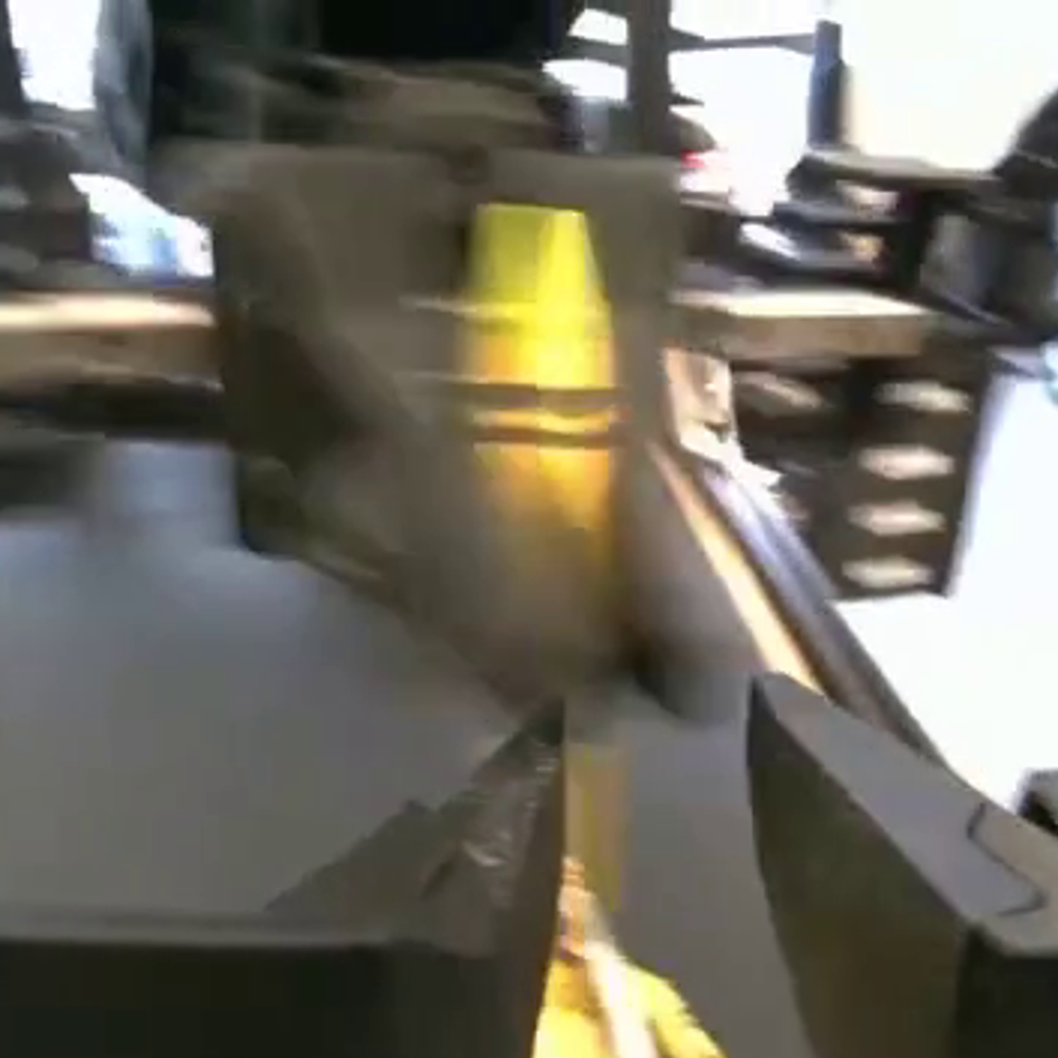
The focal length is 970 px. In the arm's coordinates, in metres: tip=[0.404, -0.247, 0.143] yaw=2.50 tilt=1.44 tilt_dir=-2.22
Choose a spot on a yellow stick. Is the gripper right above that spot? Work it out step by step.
Yellow stick: at (582, 930)
Going straight down, the gripper lands: below the image
Error right in the image: about -0.003 m
Error up in the image: about 0.090 m
Image right, in the arm's axes = (cos(yaw), sin(yaw)) = (cos(2.50), sin(2.50)) = (-0.801, 0.598)
Image up, in the arm's axes = (-sin(yaw), cos(yaw)) = (-0.598, -0.801)
Move = error right * image right + error up * image up = -0.003 * (-0.801, 0.598) + 0.090 * (-0.598, -0.801) = (-0.051, -0.074) m
New position = tip + move = (0.404, -0.247) + (-0.051, -0.074) = (0.353, -0.321) m
Length of the move = sqrt((-0.051)^2 + (-0.074)^2) = 0.090 m
Lined up (within 0.02 m)? 0.090 >= 0.02, so no
